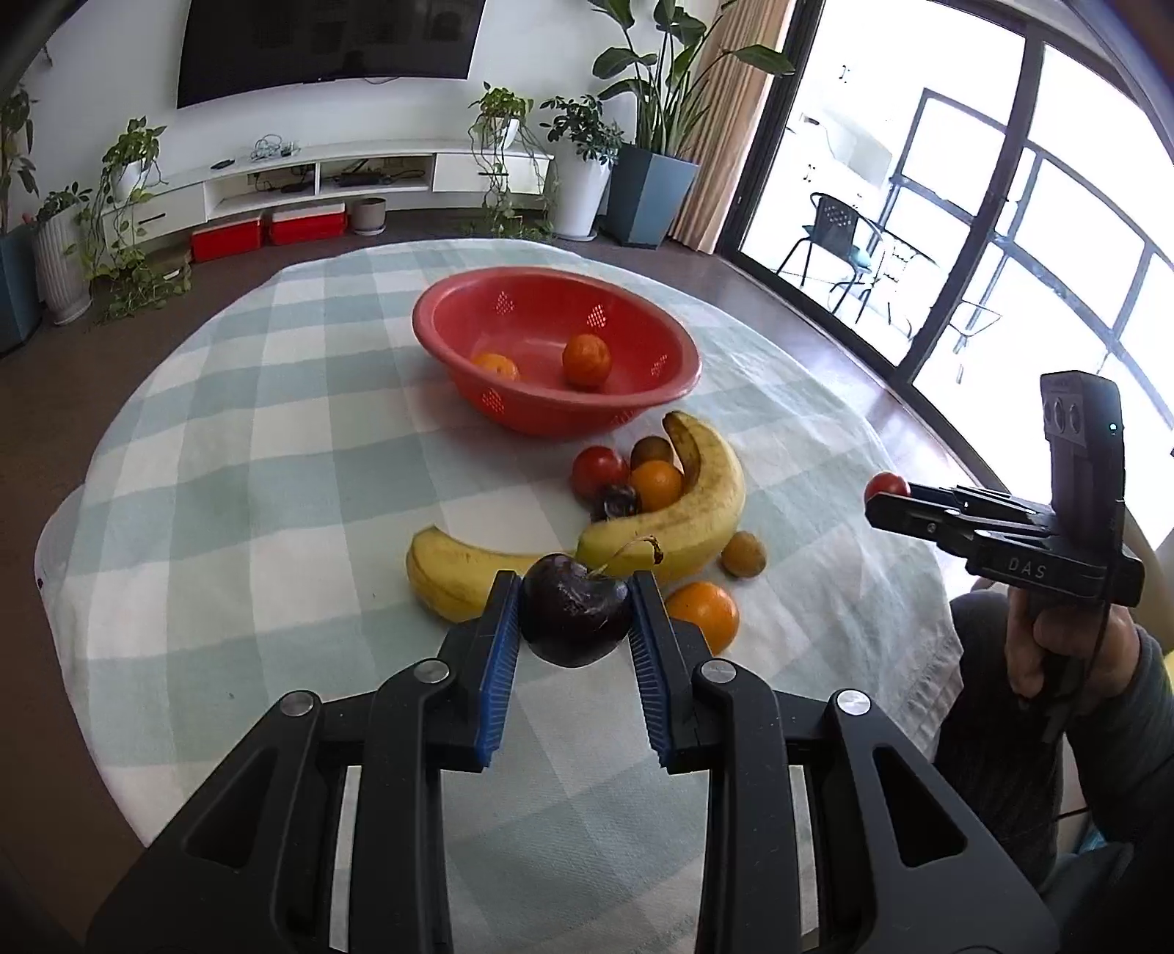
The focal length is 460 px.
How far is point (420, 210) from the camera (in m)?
1.924
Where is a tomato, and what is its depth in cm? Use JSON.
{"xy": [600, 470], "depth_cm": 25.2}
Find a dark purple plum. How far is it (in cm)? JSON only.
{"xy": [574, 621], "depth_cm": 10.4}
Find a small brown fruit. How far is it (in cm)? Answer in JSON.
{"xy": [743, 555], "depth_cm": 24.1}
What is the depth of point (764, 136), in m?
2.009
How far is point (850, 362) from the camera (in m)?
1.899
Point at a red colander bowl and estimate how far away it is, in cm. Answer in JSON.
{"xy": [661, 390], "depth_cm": 25.1}
